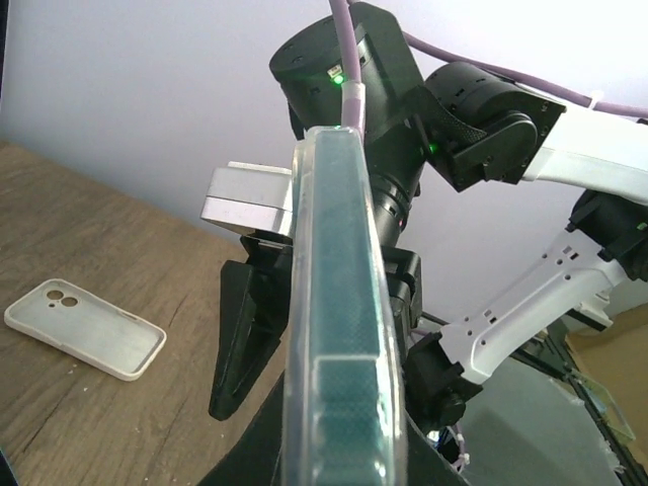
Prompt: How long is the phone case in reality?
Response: 6.1 inches.

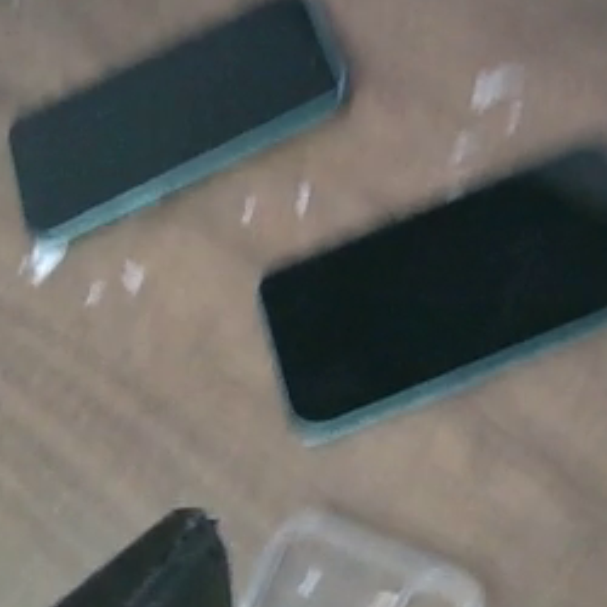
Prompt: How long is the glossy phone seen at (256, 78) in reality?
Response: 5.8 inches.

